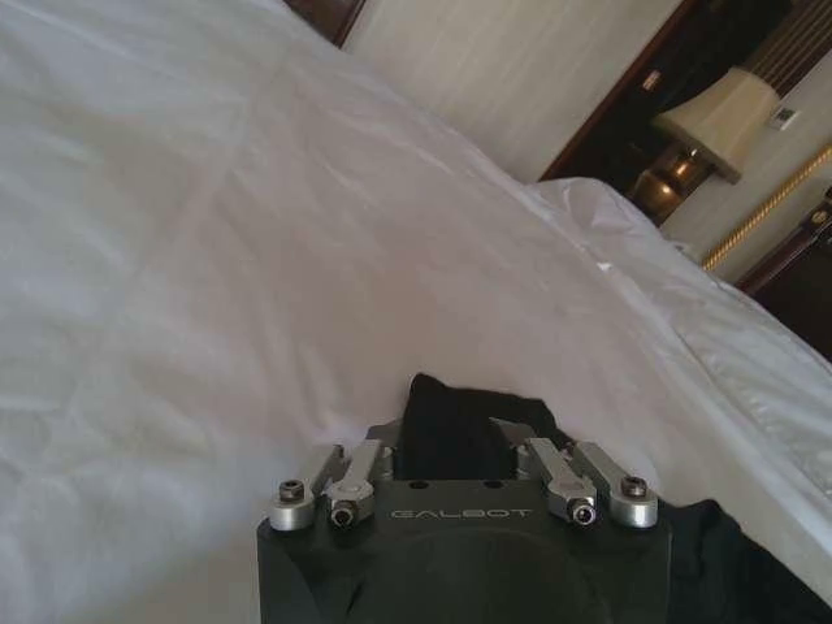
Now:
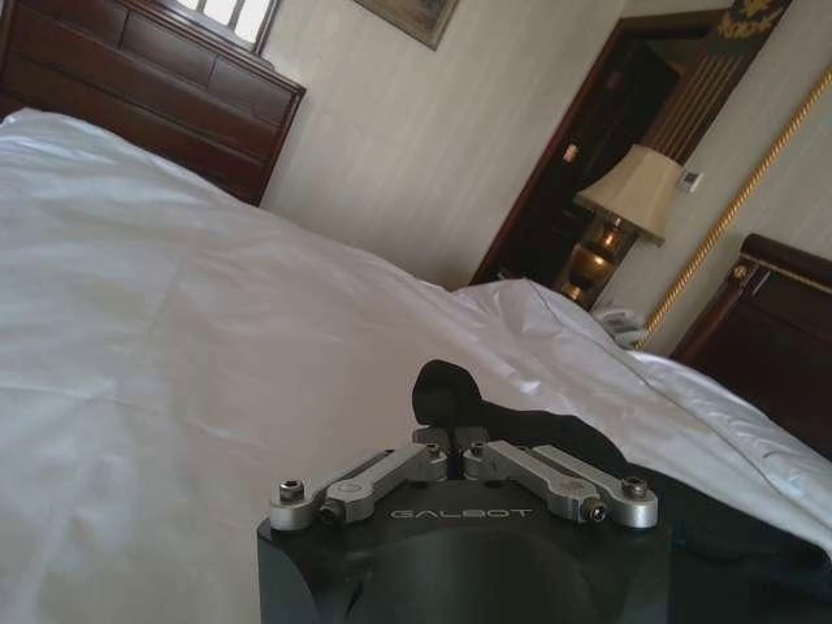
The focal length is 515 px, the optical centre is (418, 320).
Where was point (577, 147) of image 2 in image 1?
[660, 76]
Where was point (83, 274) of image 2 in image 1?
[200, 23]
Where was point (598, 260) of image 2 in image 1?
[665, 190]
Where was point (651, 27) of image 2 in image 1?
out of view
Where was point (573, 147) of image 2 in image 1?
[656, 75]
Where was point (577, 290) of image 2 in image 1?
hidden
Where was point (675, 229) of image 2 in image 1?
[755, 167]
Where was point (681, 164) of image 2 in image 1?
[780, 96]
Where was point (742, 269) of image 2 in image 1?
[823, 215]
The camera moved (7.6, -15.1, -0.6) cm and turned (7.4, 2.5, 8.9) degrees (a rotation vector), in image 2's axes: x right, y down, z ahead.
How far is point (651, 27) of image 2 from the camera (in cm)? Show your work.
Same point in image 1: out of view, so can't triangulate
Depth by eye ~ 279.8 cm
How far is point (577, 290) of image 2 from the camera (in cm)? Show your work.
Same point in image 1: hidden, so can't triangulate
Depth by eye ~ 233.4 cm
